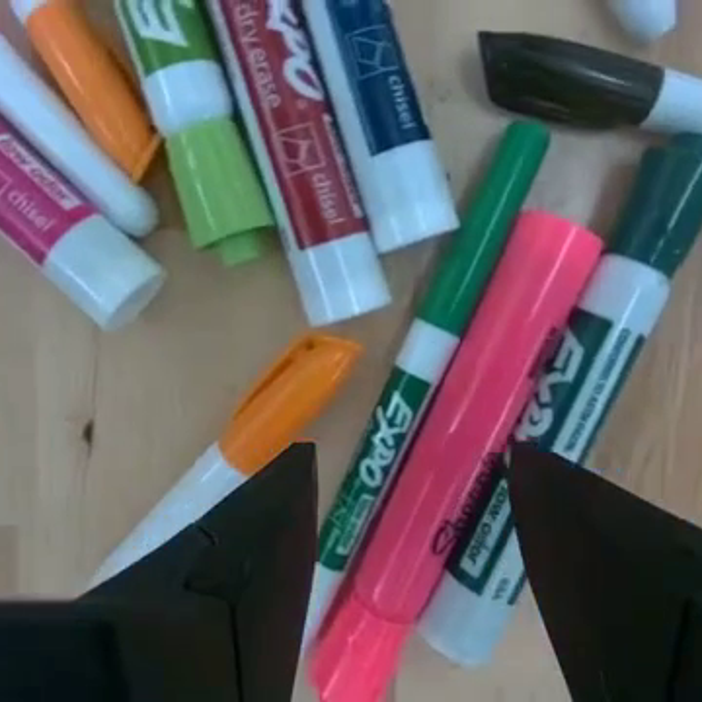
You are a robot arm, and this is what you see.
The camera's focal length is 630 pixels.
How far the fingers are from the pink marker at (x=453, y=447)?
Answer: 2.7 centimetres
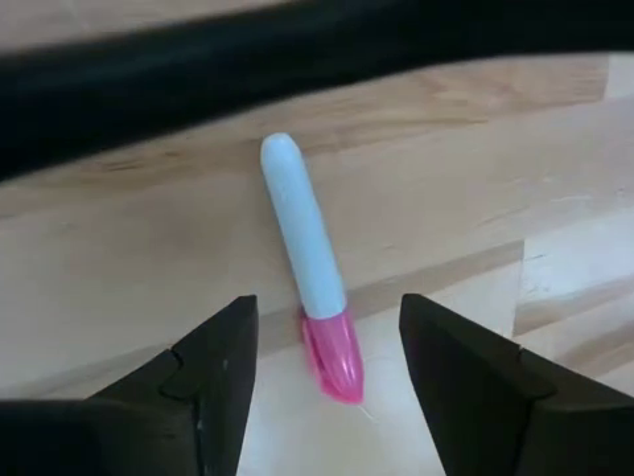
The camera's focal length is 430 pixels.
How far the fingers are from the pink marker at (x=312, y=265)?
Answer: 1.5 centimetres
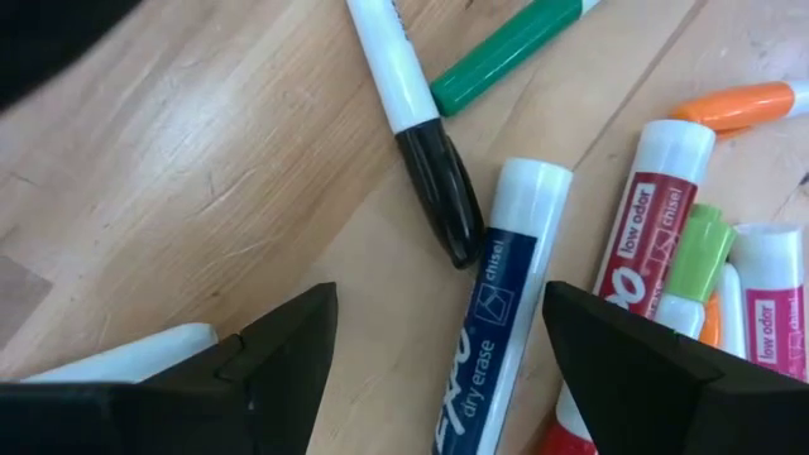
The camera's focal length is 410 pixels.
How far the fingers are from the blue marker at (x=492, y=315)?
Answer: 1.4 centimetres
